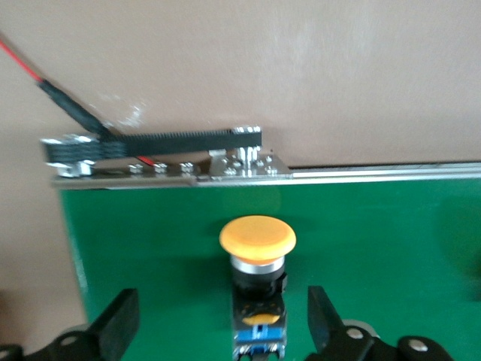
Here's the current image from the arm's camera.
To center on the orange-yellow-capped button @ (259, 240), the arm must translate right.
